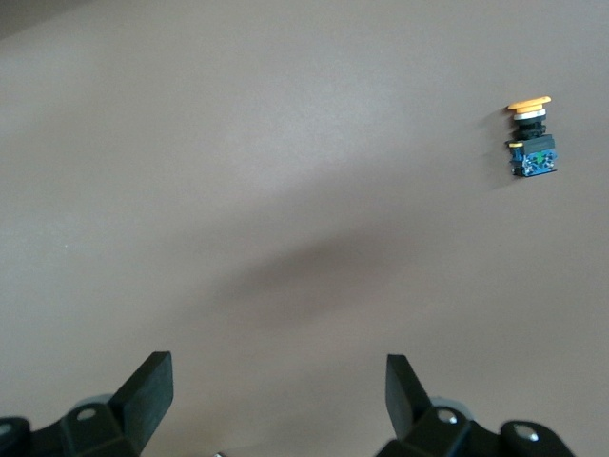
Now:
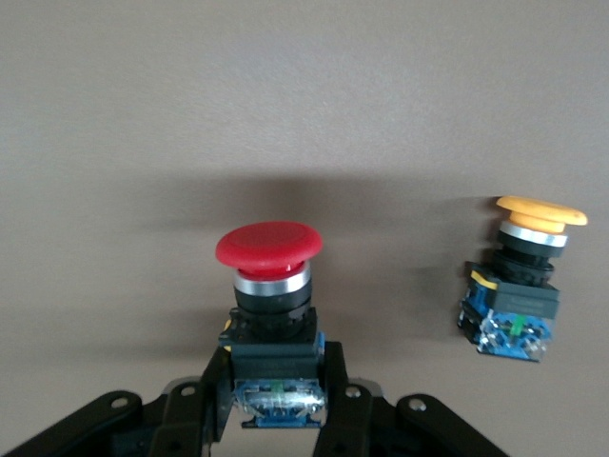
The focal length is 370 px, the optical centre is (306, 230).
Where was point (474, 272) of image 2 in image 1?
[510, 144]
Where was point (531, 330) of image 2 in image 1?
[547, 157]
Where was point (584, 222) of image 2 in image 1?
[549, 99]
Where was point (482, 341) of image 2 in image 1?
[526, 171]
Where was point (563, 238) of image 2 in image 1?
[543, 110]
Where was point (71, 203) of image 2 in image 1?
[314, 188]
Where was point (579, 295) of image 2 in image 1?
[567, 136]
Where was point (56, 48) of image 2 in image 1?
[289, 122]
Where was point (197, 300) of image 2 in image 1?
[385, 211]
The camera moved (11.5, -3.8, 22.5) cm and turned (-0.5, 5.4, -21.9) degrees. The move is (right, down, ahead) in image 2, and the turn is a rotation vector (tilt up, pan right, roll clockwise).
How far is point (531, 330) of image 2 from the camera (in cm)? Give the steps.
In image 1: (547, 157)
Lens distortion: small
With the camera's turn undone = (547, 157) rotated by (0.5, -5.4, 21.9) degrees = (510, 242)
Disparity in y = 242 − 330 = -88 px
Pixels from centre = 242 − 230 = 12 px
Depth = (focal length × move down − pixels from centre × move ahead) / disparity = (370 × (-3.8) − 12 × 22.5) / (-88) = (-1406 − 270) / (-88) = -1676 / (-88) = 19.0 cm
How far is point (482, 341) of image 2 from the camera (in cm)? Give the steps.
In image 1: (526, 171)
Lens distortion: small
With the camera's turn undone = (526, 171) rotated by (0.5, -5.4, 21.9) degrees = (488, 247)
Disparity in y = 247 − 341 = -94 px
Pixels from centre = 247 − 230 = 17 px
Depth = (focal length × move down − pixels from centre × move ahead) / disparity = (370 × (-3.8) − 17 × 22.5) / (-94) = (-1406 − 382.5) / (-94) = -1788.5 / (-94) = 19.0 cm
